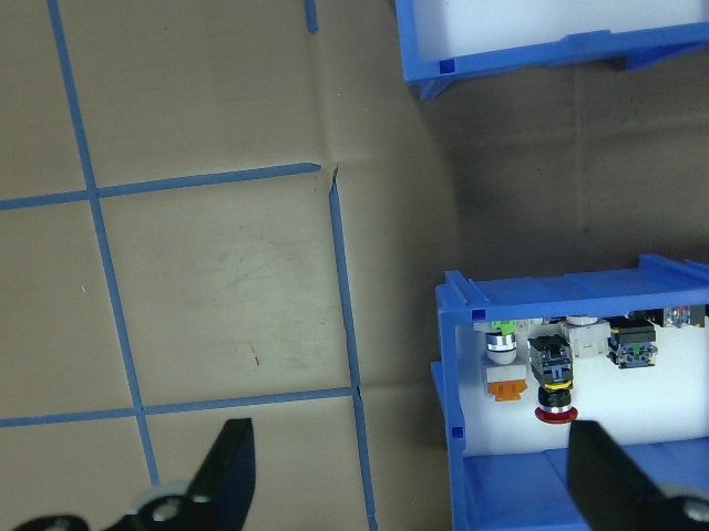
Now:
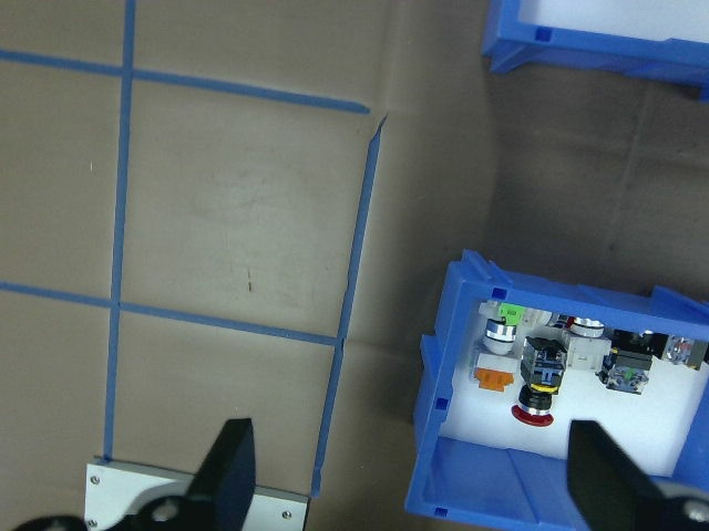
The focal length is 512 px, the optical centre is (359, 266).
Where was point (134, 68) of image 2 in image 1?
[98, 187]
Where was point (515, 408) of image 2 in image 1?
[538, 411]
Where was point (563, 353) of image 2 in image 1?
[566, 347]
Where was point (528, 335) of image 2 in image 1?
[530, 337]
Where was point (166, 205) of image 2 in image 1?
[159, 305]
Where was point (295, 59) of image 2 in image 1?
[238, 141]
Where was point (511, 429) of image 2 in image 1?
[542, 431]
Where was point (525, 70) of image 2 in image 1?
[453, 90]
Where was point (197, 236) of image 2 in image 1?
[195, 326]
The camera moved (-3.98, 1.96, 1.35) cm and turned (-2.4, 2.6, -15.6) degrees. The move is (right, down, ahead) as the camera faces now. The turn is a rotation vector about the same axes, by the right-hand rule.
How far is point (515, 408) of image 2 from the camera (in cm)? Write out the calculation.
In image 1: (538, 411)
Lens distortion: small
Without the rotation = (538, 411) rotated by (2.4, -2.6, 15.6) degrees = (469, 425)
Disparity in x = 469 - 515 = -46 px
Pixels from centre = 469 - 359 = 110 px
Depth = (focal length × move right - pixels from centre × move ahead) / disparity = (512 × (-3.98) - 110 × 1.35) / (-46) = (-2037.76 - 148.5) / (-46) = -2186.26 / (-46) = 47.5 cm
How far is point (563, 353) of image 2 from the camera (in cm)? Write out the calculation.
In image 1: (566, 347)
Lens distortion: small
Without the rotation = (566, 347) rotated by (2.4, -2.6, 15.6) degrees = (513, 373)
Disparity in x = 513 - 563 = -50 px
Pixels from centre = 513 - 359 = 154 px
Depth = (focal length × move right - pixels from centre × move ahead) / disparity = (512 × (-3.98) - 154 × 1.35) / (-50) = (-2037.76 - 207.9) / (-50) = -2245.66 / (-50) = 44.9 cm
